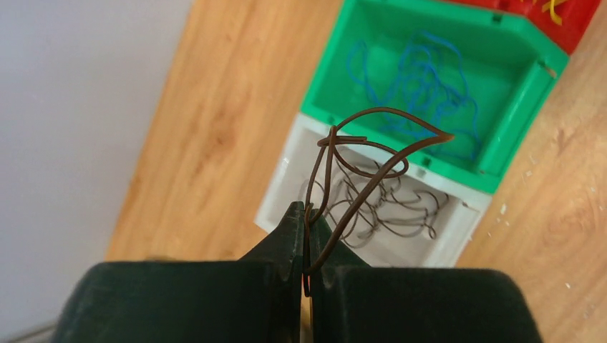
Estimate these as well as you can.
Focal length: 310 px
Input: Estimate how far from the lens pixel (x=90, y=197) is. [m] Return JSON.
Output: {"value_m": 0.493}
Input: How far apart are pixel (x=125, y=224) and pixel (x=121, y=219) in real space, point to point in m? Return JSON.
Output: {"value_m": 0.016}
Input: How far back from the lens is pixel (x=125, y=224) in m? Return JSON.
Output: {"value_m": 0.538}
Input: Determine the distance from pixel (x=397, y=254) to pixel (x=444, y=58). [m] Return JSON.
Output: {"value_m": 0.203}
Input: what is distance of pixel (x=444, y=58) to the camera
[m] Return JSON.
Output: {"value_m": 0.302}
